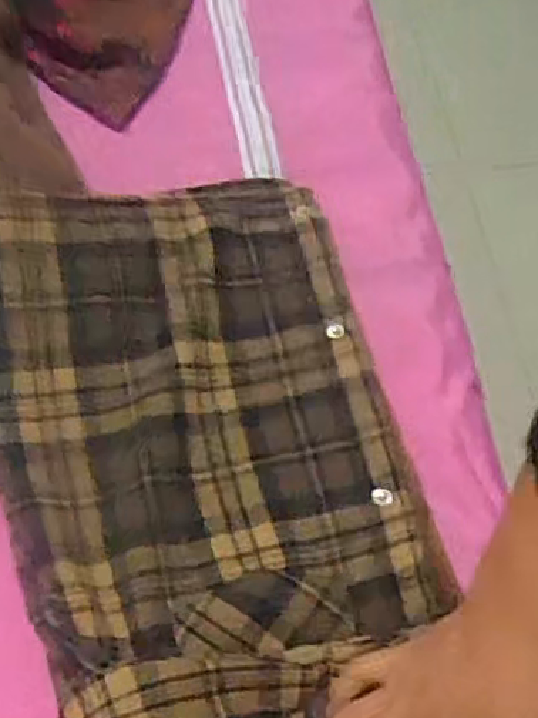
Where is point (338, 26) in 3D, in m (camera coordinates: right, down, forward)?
(0.053, -0.270, 0.774)

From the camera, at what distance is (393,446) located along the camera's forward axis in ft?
1.769

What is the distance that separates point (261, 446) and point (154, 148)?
28.3 centimetres

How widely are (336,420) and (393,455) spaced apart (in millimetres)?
43

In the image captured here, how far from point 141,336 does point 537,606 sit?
0.952 ft

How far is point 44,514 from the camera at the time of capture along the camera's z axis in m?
0.484

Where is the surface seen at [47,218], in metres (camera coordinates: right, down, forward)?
(-0.143, -0.089, 0.558)

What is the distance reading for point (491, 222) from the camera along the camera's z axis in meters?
1.585

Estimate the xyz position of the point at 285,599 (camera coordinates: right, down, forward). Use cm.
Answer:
(1.0, 13.8, 48.3)

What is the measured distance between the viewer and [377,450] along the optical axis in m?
0.543

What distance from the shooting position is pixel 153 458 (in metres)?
0.515

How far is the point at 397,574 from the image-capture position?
0.508 metres

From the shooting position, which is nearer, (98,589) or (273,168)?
(98,589)

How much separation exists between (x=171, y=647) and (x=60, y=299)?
0.229 m

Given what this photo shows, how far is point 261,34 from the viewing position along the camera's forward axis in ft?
2.494

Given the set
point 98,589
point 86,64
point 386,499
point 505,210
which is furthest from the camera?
point 505,210

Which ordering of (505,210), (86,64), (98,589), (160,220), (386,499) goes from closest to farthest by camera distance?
(98,589), (386,499), (160,220), (86,64), (505,210)

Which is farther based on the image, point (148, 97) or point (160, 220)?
point (148, 97)

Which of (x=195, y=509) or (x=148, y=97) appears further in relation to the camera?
(x=148, y=97)

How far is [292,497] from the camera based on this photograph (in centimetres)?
52.2

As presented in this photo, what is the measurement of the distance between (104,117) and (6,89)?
86 millimetres

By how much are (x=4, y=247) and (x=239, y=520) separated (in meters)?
0.224

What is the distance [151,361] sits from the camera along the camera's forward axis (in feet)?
1.773
